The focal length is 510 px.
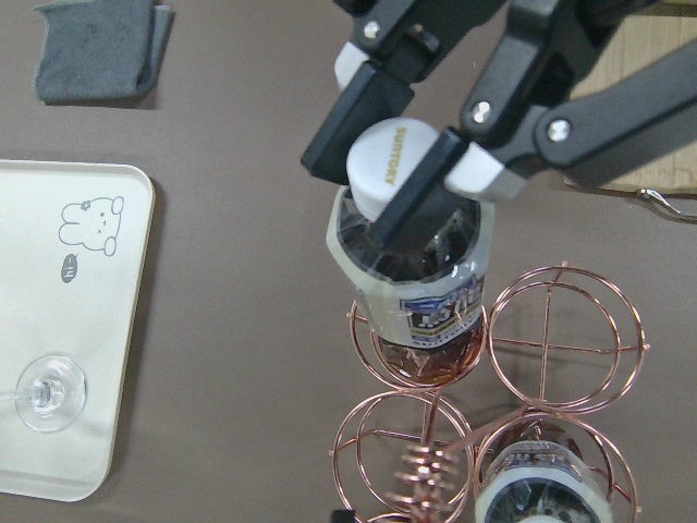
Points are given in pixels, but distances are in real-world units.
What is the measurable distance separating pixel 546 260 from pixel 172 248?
1.118 ft

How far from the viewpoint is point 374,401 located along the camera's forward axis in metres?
0.432

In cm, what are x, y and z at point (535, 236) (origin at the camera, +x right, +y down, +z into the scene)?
(16.3, -2.4, 44.5)

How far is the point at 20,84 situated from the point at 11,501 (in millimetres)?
416

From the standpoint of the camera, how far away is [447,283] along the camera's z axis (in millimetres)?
189

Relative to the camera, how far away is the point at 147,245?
483mm

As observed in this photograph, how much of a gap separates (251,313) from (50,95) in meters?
0.312

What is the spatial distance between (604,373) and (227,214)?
36.0 cm

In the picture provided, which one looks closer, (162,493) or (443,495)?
(443,495)

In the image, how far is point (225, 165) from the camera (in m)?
0.492

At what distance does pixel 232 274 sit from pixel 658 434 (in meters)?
0.382

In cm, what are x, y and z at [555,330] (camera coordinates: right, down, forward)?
(17.4, 5.6, 42.7)

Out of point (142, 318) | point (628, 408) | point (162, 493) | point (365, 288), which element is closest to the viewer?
point (365, 288)

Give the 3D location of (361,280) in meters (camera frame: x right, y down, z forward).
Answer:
(0.005, 0.006, 0.193)

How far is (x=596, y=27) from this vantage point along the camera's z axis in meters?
0.126

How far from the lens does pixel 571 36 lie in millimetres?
121

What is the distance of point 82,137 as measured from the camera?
0.515 m

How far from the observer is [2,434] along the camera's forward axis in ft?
1.513

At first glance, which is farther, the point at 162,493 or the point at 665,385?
the point at 162,493

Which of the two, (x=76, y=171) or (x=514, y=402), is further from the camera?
(x=76, y=171)

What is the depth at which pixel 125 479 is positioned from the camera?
1.452 ft

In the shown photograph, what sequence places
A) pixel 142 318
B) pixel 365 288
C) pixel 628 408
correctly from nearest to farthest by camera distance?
pixel 365 288
pixel 628 408
pixel 142 318

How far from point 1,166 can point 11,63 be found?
4.72 inches
